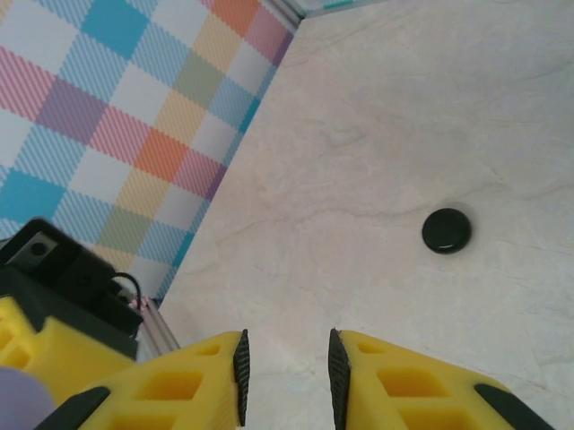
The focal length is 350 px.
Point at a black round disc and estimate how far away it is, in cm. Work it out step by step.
Pixel: (447, 228)
Edge pixels: (429, 248), (464, 214)
Span in pixels = √((464 - 429)² + (248 - 214)²) = 49 px
Physical span ≈ 4.8 cm
Depth = focal length × physical span / span in pixels = 350 × 4.8 / 49 = 34.3 cm
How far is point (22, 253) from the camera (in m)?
0.145
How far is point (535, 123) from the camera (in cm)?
35.0
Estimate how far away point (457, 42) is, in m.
0.451
